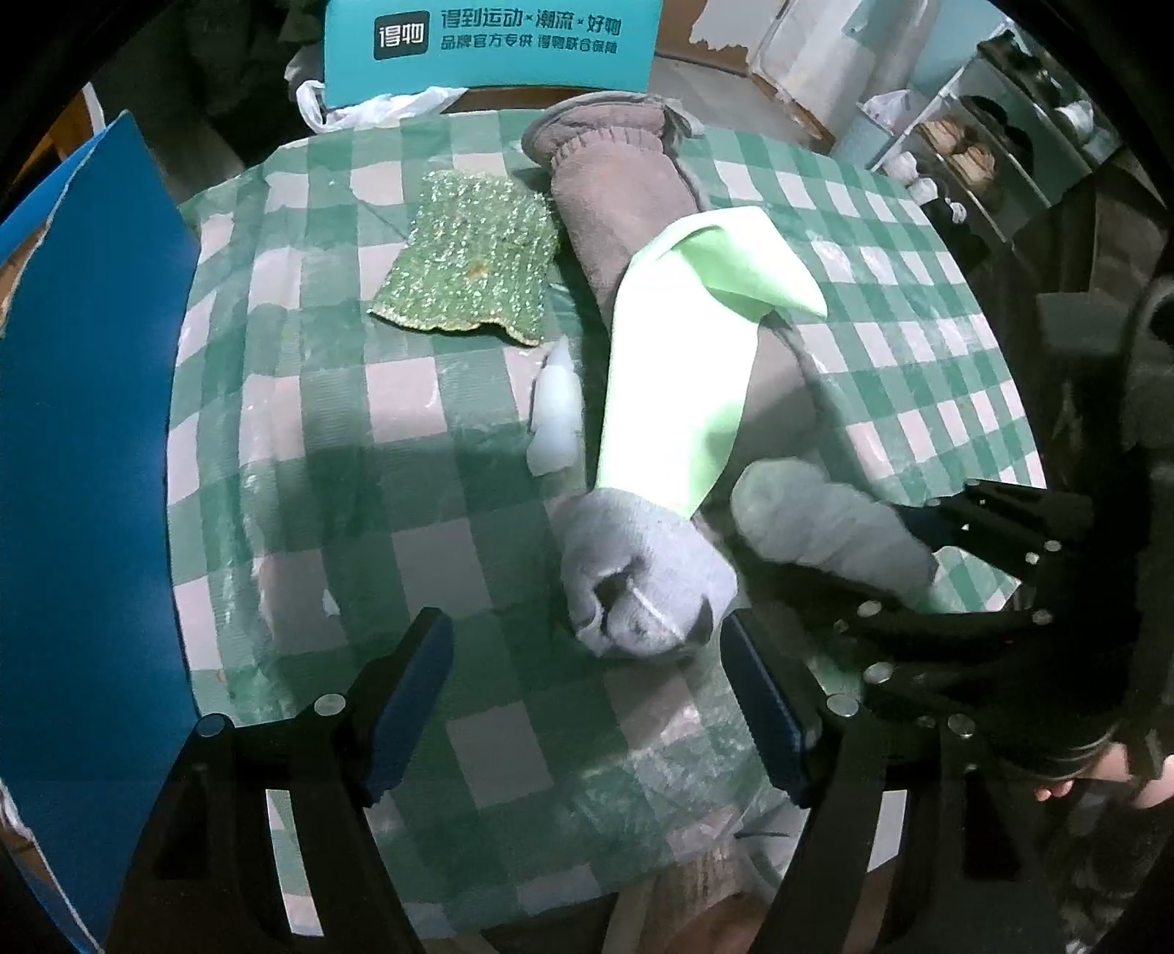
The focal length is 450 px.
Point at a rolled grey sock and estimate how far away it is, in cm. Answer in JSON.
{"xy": [642, 573], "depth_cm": 12.8}
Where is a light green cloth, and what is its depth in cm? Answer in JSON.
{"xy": [682, 366], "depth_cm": 16.4}
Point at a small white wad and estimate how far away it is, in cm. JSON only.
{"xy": [557, 410], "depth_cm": 17.2}
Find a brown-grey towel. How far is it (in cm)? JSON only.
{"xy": [624, 197], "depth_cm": 16.1}
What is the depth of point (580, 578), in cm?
13.8
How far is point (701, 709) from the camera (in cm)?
15.8
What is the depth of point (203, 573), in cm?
12.4
